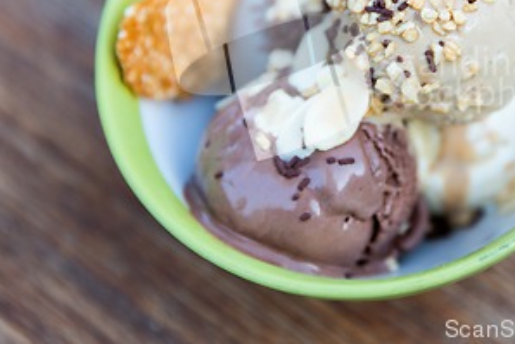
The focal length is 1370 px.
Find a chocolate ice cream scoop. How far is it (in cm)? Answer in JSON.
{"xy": [310, 199], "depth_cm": 32.7}
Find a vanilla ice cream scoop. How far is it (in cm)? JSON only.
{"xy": [441, 14], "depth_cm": 32.2}
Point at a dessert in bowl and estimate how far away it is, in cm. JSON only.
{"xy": [398, 68], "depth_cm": 32.3}
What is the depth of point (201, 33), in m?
0.349
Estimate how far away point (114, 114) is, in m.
0.334
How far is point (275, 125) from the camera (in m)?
0.329
